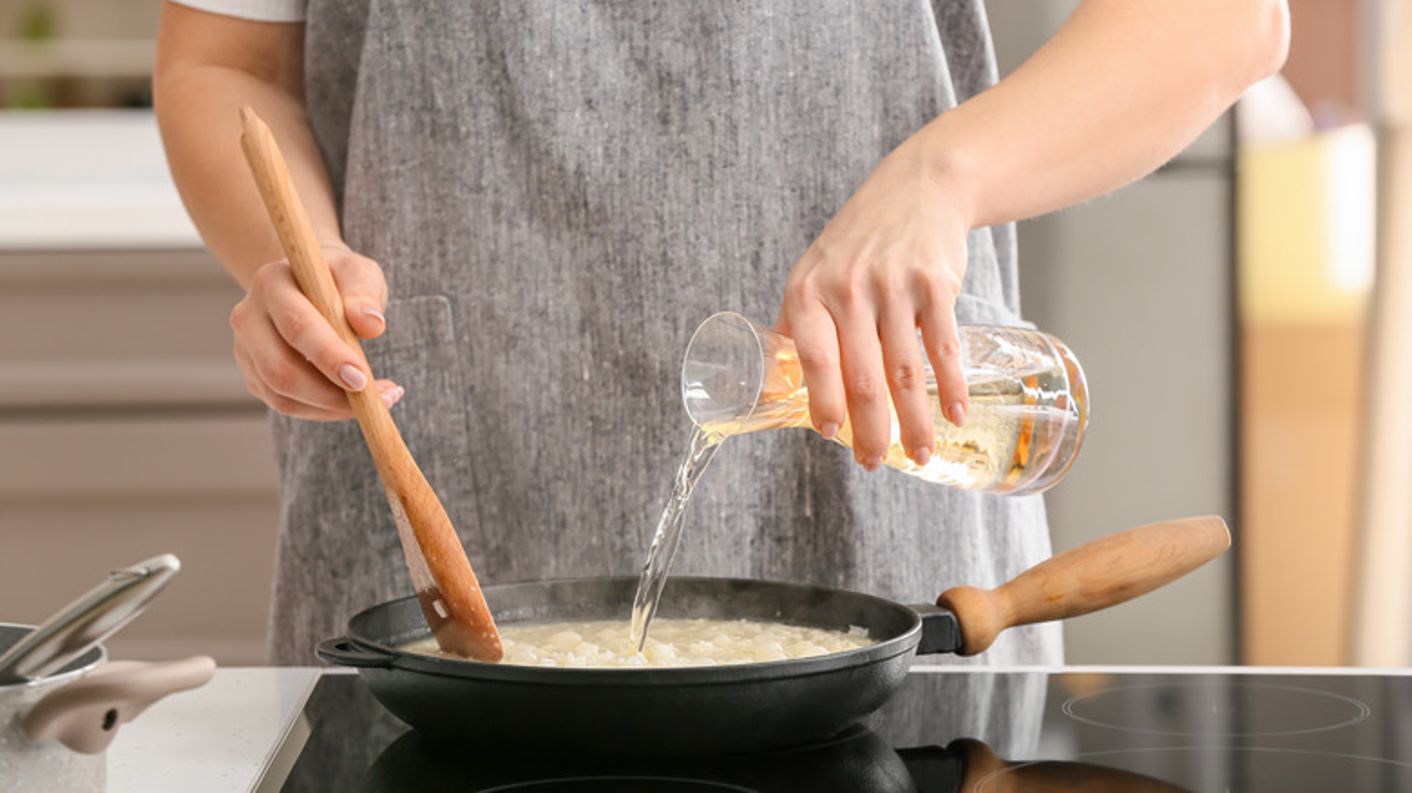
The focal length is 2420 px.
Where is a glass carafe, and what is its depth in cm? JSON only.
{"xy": [963, 457], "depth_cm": 129.5}
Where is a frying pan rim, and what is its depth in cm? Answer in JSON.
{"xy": [645, 674], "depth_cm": 107.4}
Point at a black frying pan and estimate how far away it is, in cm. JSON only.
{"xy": [753, 685], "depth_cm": 109.3}
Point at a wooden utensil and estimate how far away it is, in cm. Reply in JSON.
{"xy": [377, 428], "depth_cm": 125.8}
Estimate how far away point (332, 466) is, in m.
1.578
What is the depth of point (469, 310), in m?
1.556
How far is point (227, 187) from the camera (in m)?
1.566
